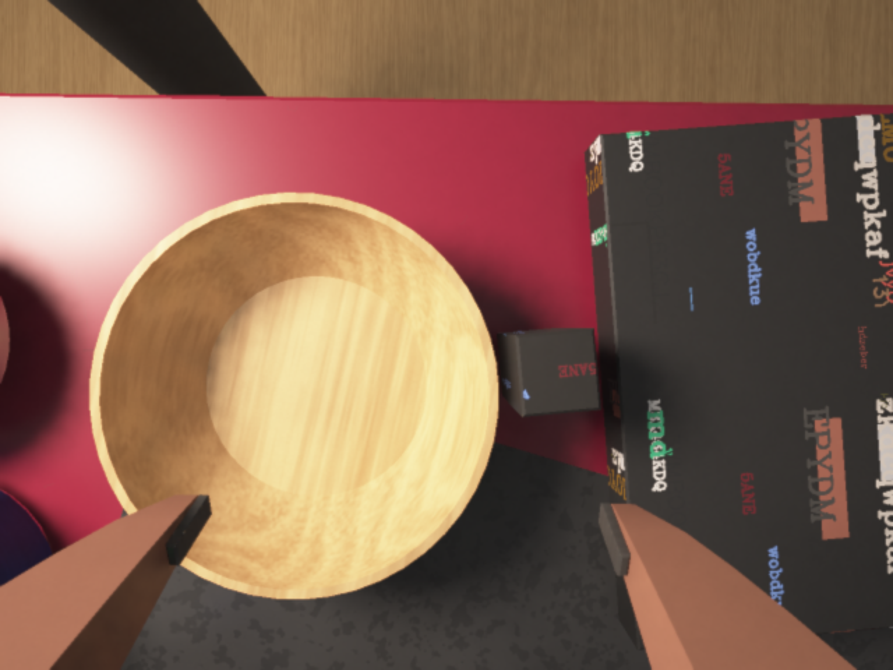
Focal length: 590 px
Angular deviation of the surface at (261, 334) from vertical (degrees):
90 deg
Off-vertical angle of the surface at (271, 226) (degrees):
29 deg
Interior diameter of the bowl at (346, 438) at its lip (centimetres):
12 centimetres
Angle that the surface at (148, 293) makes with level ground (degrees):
69 deg
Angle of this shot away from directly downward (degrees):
1 deg
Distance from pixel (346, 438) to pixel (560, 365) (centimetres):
8 centimetres
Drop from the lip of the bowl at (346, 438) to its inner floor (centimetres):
3 centimetres
